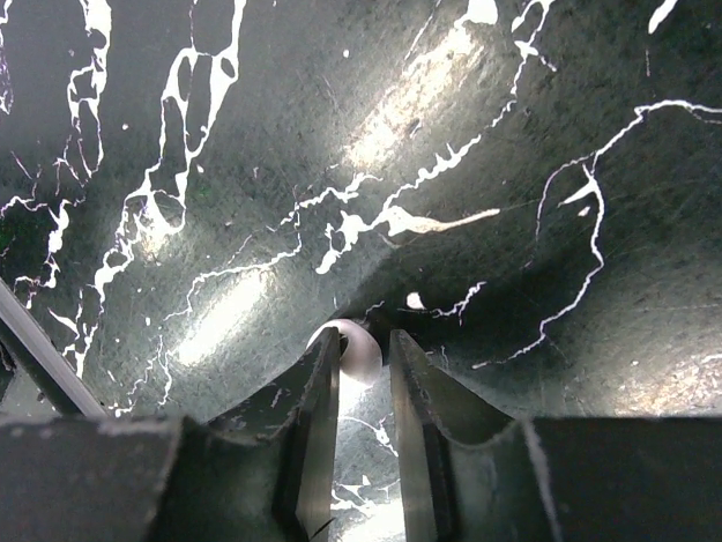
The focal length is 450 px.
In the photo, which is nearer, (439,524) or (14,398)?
(439,524)

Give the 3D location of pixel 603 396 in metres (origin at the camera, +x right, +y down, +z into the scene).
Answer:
(0.069, 0.036, 0.127)

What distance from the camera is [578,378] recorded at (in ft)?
0.422

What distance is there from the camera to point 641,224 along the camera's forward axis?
0.110 metres

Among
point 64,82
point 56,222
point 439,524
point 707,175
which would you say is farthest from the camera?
point 56,222

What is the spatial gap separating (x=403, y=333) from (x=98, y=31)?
15.6 cm

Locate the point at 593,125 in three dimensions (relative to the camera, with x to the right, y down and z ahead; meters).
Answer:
(0.056, -0.035, 0.108)

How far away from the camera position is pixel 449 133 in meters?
0.124

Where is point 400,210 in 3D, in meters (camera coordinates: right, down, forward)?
(0.012, -0.018, 0.137)

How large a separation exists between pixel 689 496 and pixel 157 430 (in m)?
0.038

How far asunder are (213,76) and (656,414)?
170 millimetres

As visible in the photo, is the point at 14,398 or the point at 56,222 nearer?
the point at 56,222

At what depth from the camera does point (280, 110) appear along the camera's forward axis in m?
0.145

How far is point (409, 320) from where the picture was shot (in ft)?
0.484

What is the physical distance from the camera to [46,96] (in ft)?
0.629

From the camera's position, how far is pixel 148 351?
8.53 inches

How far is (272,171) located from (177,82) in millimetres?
48

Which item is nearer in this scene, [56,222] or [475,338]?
[475,338]

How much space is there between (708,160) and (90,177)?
0.218 metres

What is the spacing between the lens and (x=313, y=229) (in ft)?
0.502

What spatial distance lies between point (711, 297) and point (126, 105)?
199mm

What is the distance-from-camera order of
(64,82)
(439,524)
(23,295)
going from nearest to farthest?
(439,524) → (64,82) → (23,295)

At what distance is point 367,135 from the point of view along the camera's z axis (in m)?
0.134
